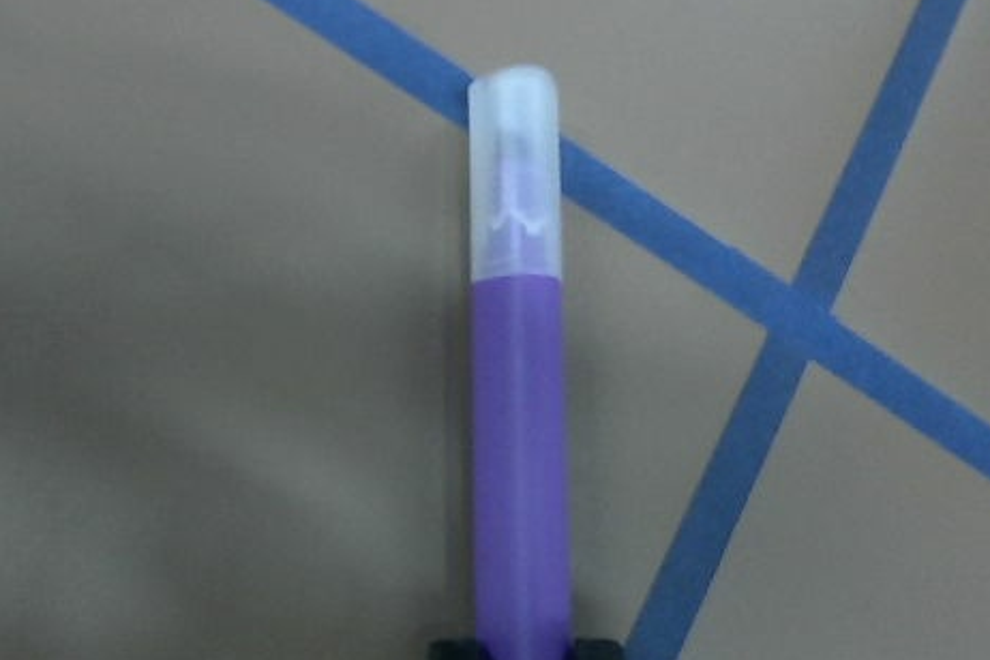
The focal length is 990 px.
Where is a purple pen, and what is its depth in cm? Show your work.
Location: (515, 140)
Edge pixels: (473, 463), (563, 461)
Apparent size = sqrt((563 - 473)^2 + (463 - 461)^2) = 90 px
Physical size ≈ 1.4 cm
Distance = focal length * physical size / apparent size = 990 * 1.4 / 90 = 15.4 cm
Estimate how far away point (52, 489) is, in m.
0.151
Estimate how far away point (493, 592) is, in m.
0.149
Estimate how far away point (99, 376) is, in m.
0.155
